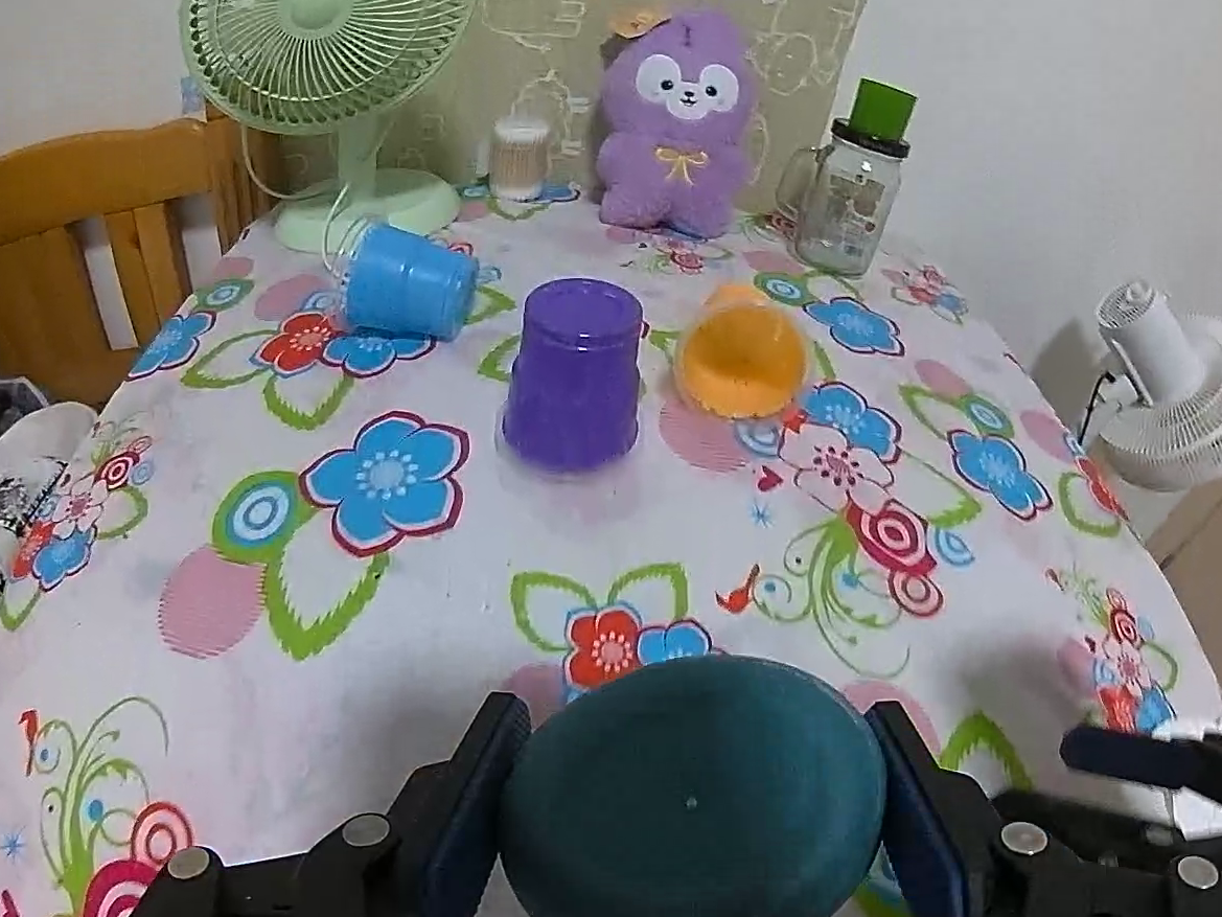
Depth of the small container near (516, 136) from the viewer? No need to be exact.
The small container near (516, 136) sits about 0.50 m away.
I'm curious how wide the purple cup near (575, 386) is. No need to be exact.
About 0.06 m, judging by the image.
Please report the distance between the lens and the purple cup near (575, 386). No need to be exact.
Maybe 0.27 m.
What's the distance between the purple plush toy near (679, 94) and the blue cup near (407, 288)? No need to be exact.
0.31 m
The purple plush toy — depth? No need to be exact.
The depth is 0.46 m.
